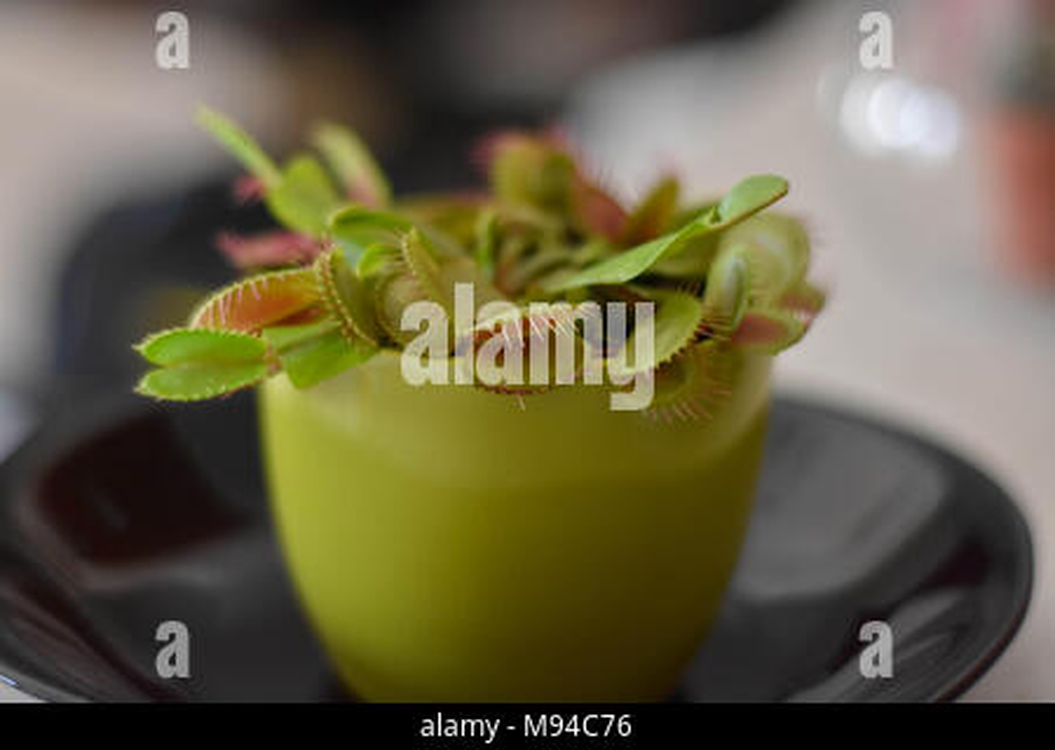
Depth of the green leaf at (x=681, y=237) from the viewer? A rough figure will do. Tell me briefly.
Somewhere near 0.31 metres.
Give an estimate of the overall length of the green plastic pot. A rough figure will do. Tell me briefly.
Around 0.08 metres long.
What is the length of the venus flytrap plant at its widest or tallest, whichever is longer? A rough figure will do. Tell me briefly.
0.11 metres, roughly.
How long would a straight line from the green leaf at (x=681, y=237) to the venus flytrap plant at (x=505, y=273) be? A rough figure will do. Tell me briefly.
It comes to 0.05 metres.
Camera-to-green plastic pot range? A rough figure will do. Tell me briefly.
It's 0.33 metres away.
